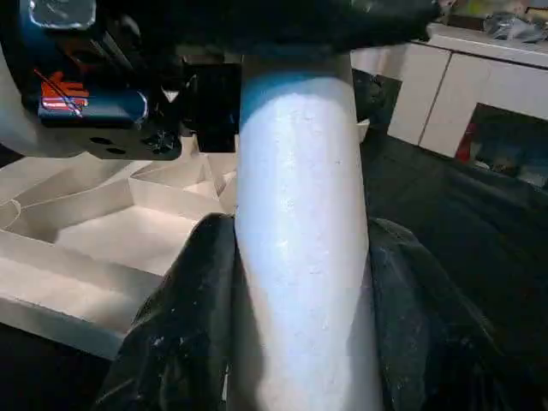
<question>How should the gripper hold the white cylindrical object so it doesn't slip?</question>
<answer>Grip it evenly from both sides with steady, moderate pressure, since its surface looks smooth.</answer>
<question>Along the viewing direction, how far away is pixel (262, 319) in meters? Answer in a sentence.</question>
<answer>I'd say 0.091 m.</answer>
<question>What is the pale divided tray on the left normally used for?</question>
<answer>It is normally used for keeping small items sorted in separate compartments.</answer>
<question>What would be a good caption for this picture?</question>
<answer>A robot gripper's dark fingers close around a smooth white cylinder, with a compartmented tray behind it.</answer>
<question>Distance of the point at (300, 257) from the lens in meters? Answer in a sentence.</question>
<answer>I'd estimate 0.091 m.</answer>
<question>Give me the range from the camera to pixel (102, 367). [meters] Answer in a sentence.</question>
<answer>It's about 0.241 m away.</answer>
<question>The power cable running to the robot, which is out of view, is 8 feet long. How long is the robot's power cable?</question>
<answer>8 feet</answer>
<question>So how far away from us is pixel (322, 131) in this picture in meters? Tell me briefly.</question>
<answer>About 0.106 m.</answer>
